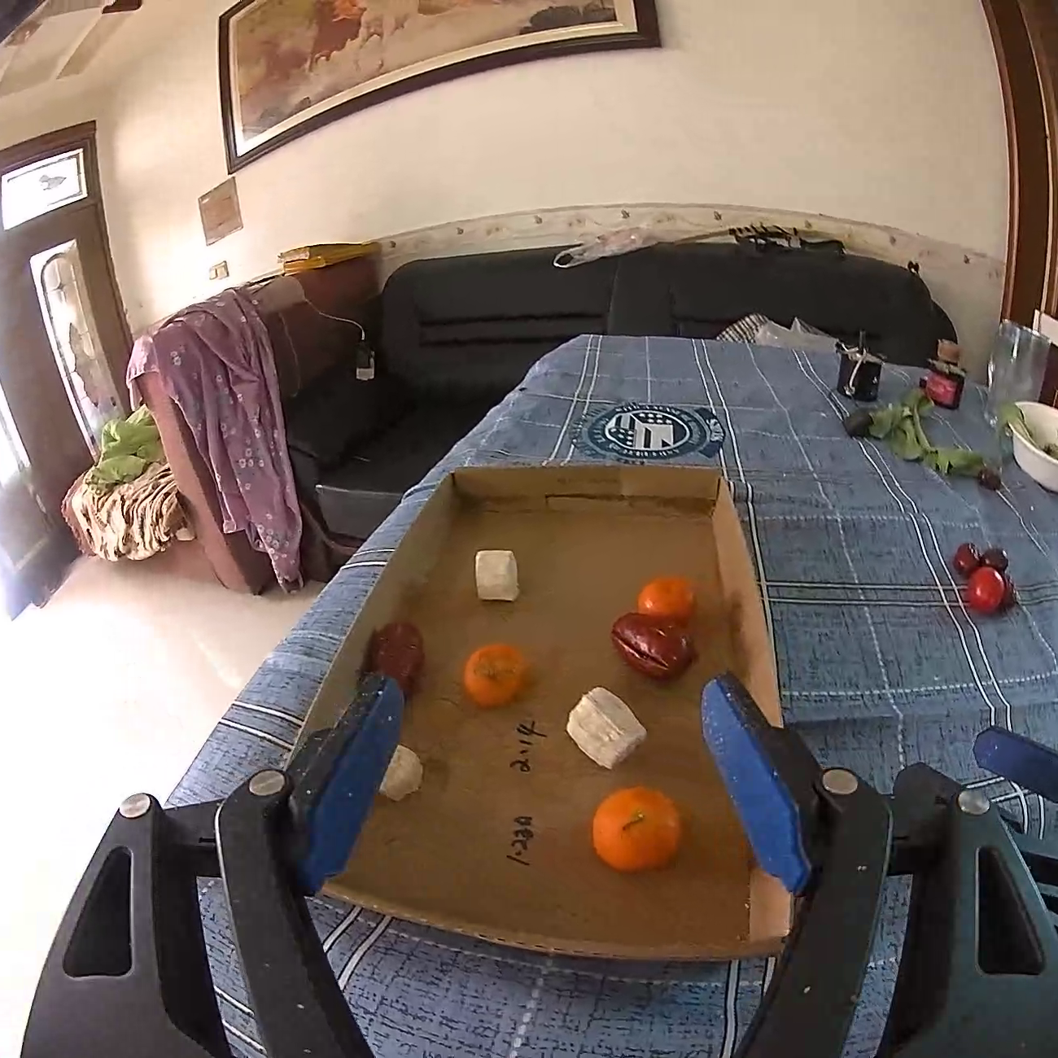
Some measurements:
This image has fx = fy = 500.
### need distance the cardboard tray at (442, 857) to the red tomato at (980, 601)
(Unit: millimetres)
approximately 359 millimeters

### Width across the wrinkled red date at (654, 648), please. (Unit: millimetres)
approximately 29 millimeters

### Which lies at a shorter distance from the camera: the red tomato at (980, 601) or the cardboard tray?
the cardboard tray

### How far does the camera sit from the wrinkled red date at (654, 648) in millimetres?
approximately 238 millimeters

